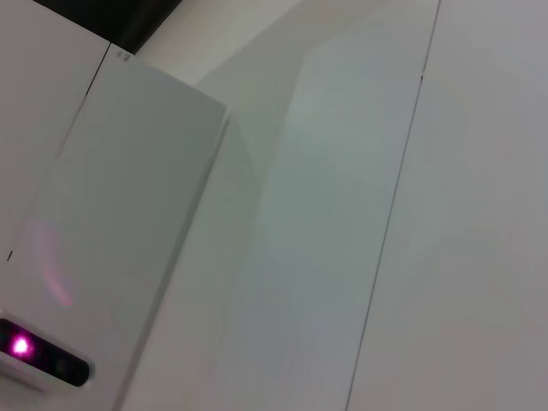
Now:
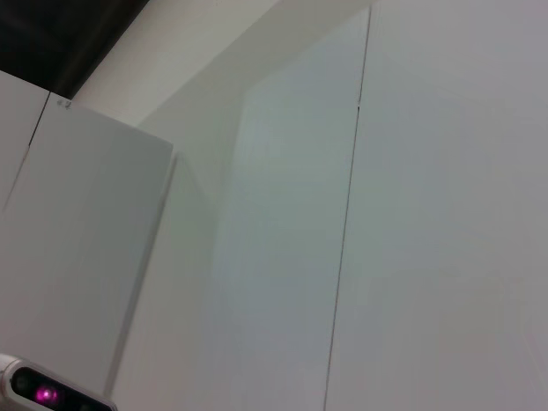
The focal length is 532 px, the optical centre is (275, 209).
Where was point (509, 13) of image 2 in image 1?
out of view
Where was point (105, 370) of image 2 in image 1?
[142, 322]
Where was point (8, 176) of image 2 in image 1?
[64, 123]
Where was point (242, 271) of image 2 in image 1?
[283, 238]
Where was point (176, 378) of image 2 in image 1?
[208, 338]
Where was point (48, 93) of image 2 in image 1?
[109, 44]
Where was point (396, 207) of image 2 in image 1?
[451, 184]
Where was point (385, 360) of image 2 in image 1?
[422, 343]
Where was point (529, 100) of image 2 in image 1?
out of view
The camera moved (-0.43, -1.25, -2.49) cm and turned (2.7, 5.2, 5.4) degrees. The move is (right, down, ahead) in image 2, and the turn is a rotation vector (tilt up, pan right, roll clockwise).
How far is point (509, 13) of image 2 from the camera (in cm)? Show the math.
Match in image 1: out of view, so can't triangulate
Estimated depth ~ 63.0 cm
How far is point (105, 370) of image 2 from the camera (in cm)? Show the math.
Match in image 1: (142, 322)
Lens distortion: small
Without the rotation = (142, 322) rotated by (-2.7, -5.2, -5.4) degrees = (101, 367)
Disparity in x = 101 - 105 = -4 px, too small to triangulate
Estimated depth ~ 121.4 cm
